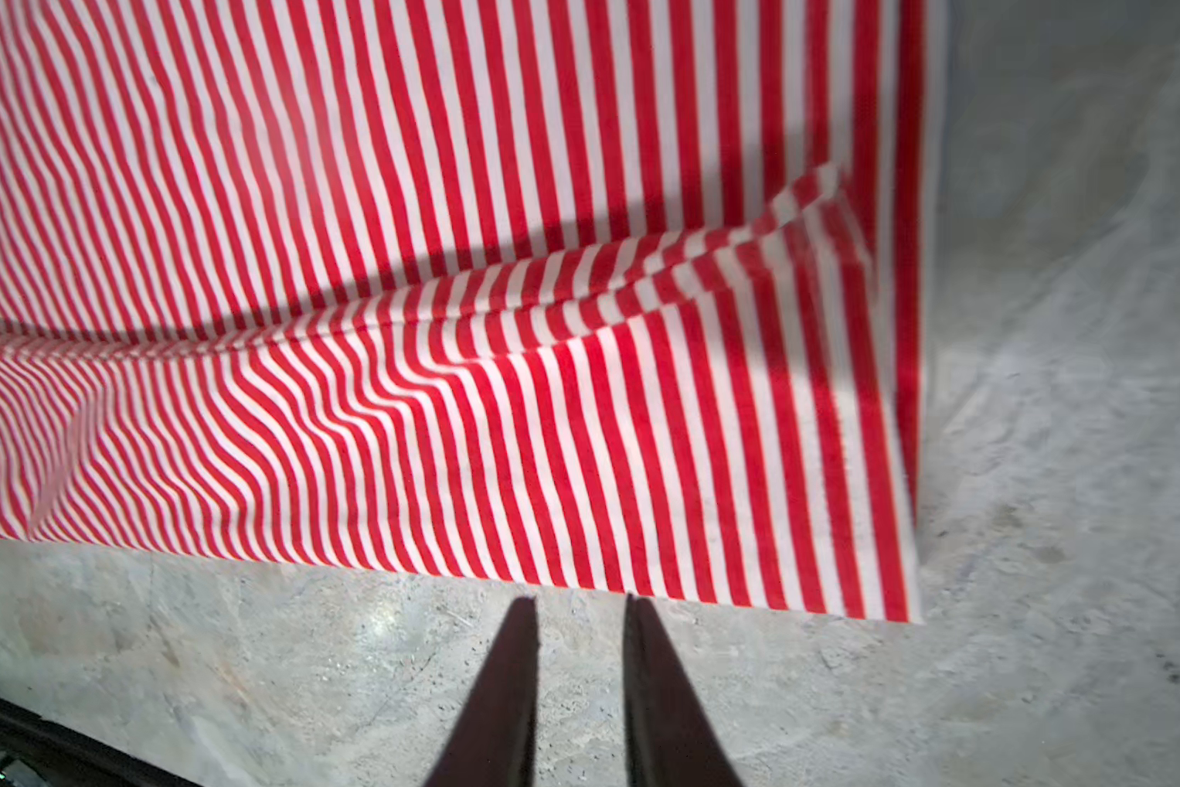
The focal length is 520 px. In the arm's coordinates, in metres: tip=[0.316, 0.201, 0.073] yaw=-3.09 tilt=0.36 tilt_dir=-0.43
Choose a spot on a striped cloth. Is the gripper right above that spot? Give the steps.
Striped cloth: at (373, 221)
Spot straight below the gripper: (638, 450)
Gap right in the picture ~ -0.081 m
Gap up in the picture ~ 0.058 m
Picture right, in the arm's axes = (cos(yaw), sin(yaw)) = (cos(-3.09), sin(-3.09)) = (-0.999, -0.052)
Picture up, in the arm's axes = (-sin(yaw), cos(yaw)) = (0.052, -0.999)
Move = gap right * picture right + gap up * picture up = -0.081 * (-0.999, -0.052) + 0.058 * (0.052, -0.999) = (0.084, -0.054) m
Goal = tip + move = (0.316, 0.201) + (0.084, -0.054) = (0.400, 0.147) m
Distance to move = sqrt(0.084**2 + (-0.054)**2) = 0.100 m
Lined up (within 0.02 m)? 0.100 >= 0.02, so no
